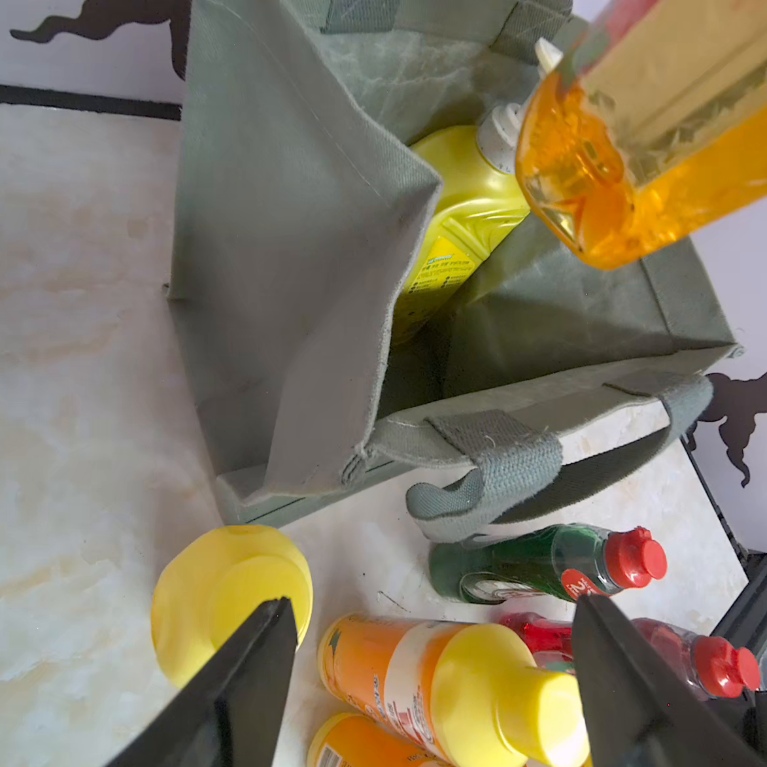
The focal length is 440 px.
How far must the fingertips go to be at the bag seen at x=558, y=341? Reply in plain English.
The distance separating the bag from the fingertips is 25.8 cm.

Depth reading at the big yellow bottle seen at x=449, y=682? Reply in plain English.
From where the picture was taken, the big yellow bottle seen at x=449, y=682 is about 19.0 cm away.

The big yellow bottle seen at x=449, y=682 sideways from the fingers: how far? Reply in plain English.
The side-to-side move that centers the gripper on the big yellow bottle seen at x=449, y=682 is 0.8 cm right.

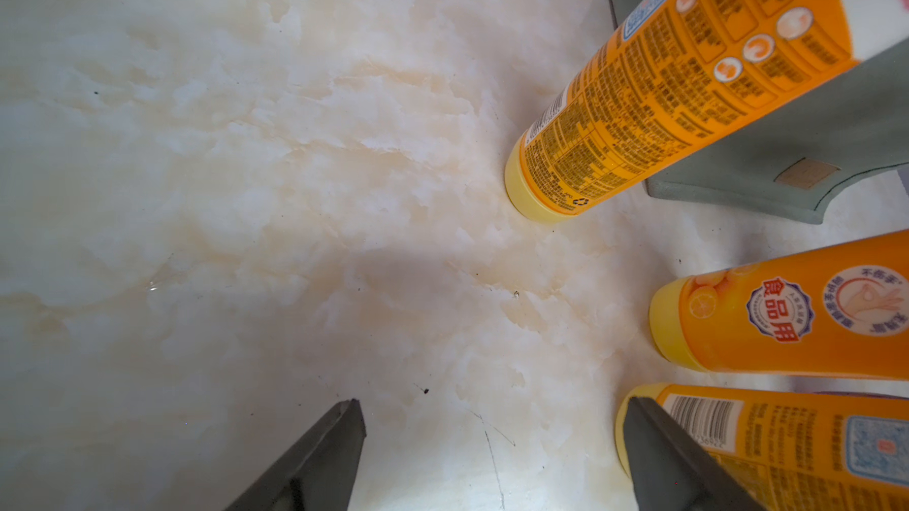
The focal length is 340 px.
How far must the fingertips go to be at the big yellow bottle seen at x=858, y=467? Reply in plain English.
The distance separating the big yellow bottle seen at x=858, y=467 from the fingertips is 10.6 cm.

